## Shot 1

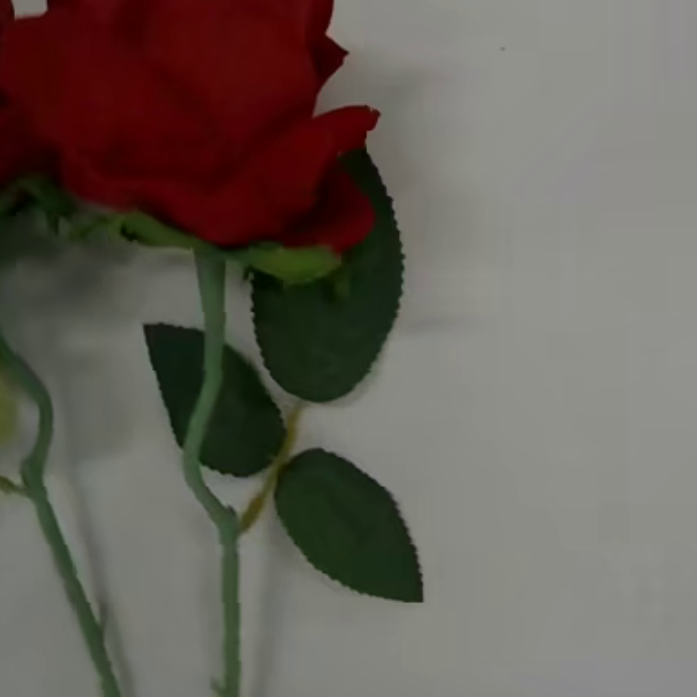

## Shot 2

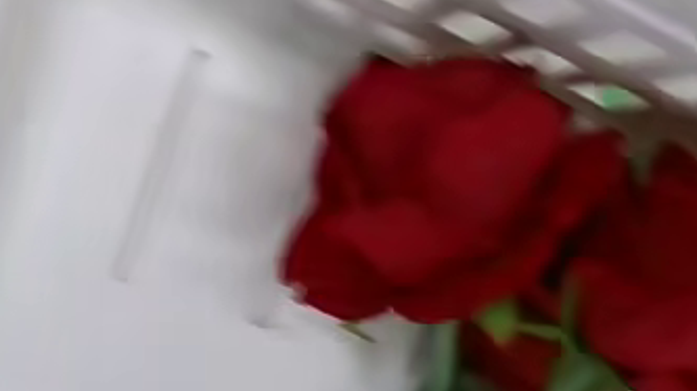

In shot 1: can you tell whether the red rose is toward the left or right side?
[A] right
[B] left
[B] left
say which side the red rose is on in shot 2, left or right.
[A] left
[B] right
[B] right
